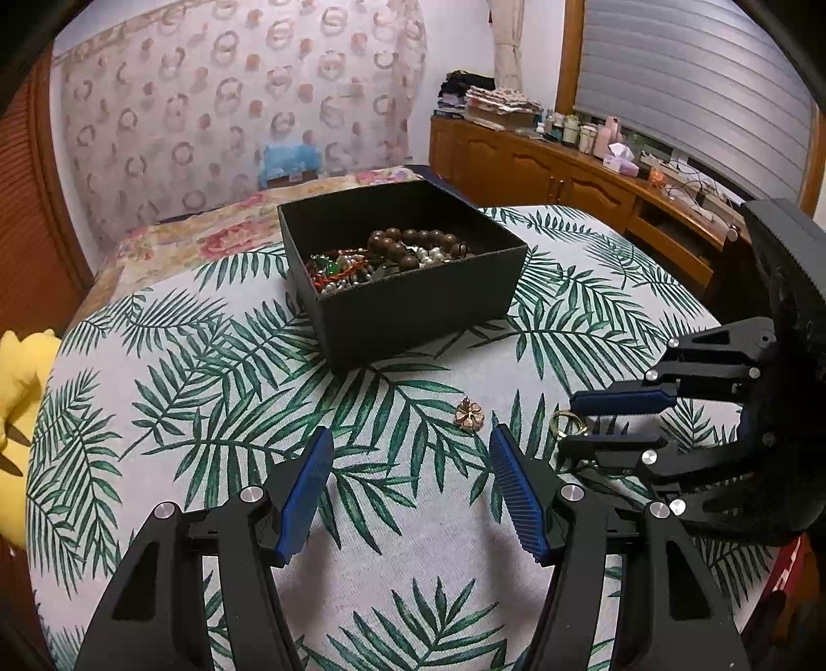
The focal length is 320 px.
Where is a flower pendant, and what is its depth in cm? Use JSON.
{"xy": [470, 415], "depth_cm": 15.8}
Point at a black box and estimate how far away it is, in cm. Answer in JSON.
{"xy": [413, 305], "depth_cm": 16.3}
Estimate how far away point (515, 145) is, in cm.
130.2
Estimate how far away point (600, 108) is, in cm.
113.2
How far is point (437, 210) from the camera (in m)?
0.25
